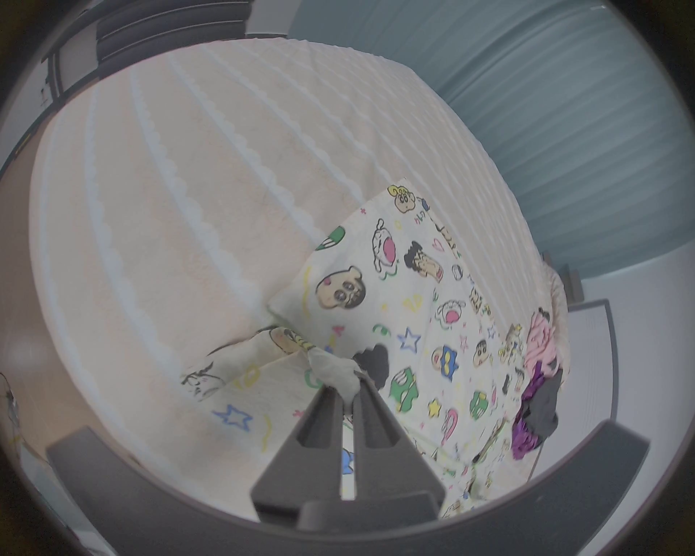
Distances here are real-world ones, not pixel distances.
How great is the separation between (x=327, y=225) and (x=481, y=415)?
14.82 inches

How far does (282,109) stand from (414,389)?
0.376m

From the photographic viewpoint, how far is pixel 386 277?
19.5 centimetres

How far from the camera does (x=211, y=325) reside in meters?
0.114

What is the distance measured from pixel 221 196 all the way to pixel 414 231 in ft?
0.738

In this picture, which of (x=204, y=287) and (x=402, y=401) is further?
(x=402, y=401)

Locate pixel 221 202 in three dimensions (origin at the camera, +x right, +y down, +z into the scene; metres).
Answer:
(-0.106, -0.064, 0.136)

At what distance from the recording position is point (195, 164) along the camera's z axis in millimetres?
129

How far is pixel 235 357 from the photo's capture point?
0.104 m

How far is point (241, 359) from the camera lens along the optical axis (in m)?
0.105

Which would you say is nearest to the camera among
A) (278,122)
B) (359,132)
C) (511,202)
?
(278,122)

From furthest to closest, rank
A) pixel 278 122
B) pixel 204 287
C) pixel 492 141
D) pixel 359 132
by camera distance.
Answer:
pixel 492 141, pixel 359 132, pixel 278 122, pixel 204 287

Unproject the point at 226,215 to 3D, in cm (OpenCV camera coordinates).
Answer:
(-10.0, -5.2, 13.6)

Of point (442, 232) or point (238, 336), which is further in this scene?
point (442, 232)

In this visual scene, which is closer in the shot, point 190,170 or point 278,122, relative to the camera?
point 190,170

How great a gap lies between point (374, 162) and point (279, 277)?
209 millimetres

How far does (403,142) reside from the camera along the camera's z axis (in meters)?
0.300

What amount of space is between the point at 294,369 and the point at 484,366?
0.318 metres

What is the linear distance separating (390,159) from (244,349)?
0.310 meters

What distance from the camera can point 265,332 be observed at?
0.400ft

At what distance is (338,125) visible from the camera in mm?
229

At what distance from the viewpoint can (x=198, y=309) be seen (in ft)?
0.368

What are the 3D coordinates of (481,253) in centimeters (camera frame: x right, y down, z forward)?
(28.1, -5.0, 33.7)
